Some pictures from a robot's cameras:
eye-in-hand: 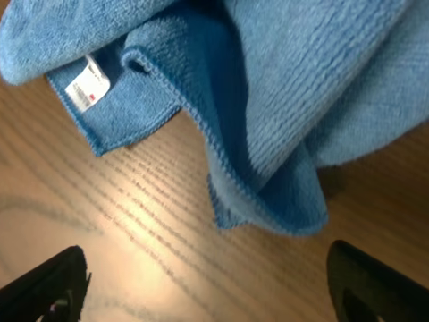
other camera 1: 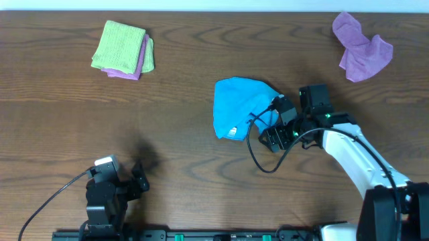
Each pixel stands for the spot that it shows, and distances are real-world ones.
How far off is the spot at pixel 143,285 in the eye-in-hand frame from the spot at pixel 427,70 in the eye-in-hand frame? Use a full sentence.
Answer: The direct distance between the spot at pixel 427,70 in the eye-in-hand frame and the spot at pixel 143,285 in the eye-in-hand frame works out to 160 millimetres.
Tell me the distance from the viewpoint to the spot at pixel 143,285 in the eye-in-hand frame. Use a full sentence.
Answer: From where the picture was taken, the spot at pixel 143,285 in the eye-in-hand frame is about 163 millimetres away.
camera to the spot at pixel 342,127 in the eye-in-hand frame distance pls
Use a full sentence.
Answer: The distance between the lens and the spot at pixel 342,127 in the eye-in-hand frame is 107 millimetres.
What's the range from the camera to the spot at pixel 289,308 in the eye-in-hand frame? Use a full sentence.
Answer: The spot at pixel 289,308 in the eye-in-hand frame sits 144 millimetres from the camera.
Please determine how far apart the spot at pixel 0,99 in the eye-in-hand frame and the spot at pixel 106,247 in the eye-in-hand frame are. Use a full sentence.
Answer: The vector from the spot at pixel 0,99 in the eye-in-hand frame to the spot at pixel 106,247 in the eye-in-hand frame has a length of 121 millimetres.
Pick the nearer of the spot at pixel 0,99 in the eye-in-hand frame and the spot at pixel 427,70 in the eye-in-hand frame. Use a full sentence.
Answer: Of the spot at pixel 0,99 in the eye-in-hand frame and the spot at pixel 427,70 in the eye-in-hand frame, nearest the camera position is the spot at pixel 427,70 in the eye-in-hand frame.
